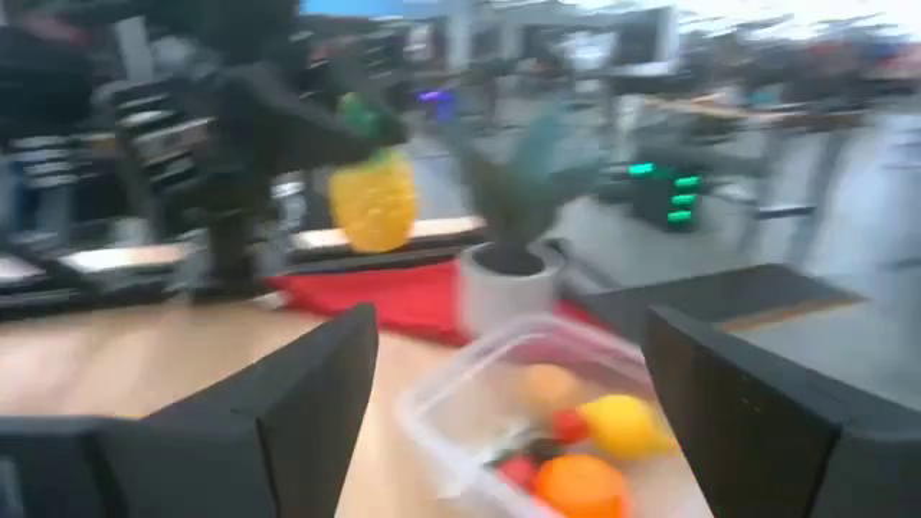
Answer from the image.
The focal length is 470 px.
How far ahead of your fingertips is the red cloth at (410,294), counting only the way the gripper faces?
398 mm
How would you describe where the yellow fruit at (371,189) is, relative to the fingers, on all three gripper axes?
left 55 mm / up 3 mm / forward 137 mm
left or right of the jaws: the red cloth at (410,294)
left
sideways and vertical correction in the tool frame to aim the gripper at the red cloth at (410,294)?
left 67 mm / down 180 mm
